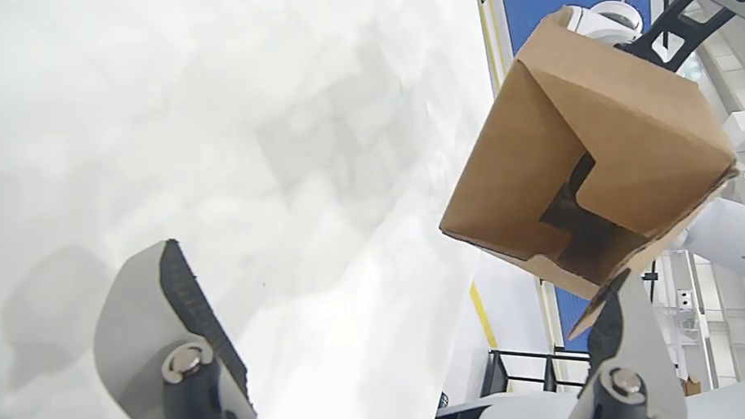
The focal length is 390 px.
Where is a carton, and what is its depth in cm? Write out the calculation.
Position in the image: (596, 153)
Opposite edges: (495, 98), (671, 239)
Apparent size = sqrt((671 - 495)**2 + (239 - 98)**2) = 226 px
True size ~ 8.2 cm
Depth = focal length * true size / apparent size = 390 * 8.2 / 226 = 14.2 cm
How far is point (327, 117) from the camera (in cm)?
25.8
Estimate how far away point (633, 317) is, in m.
0.101
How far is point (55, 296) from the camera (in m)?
0.123
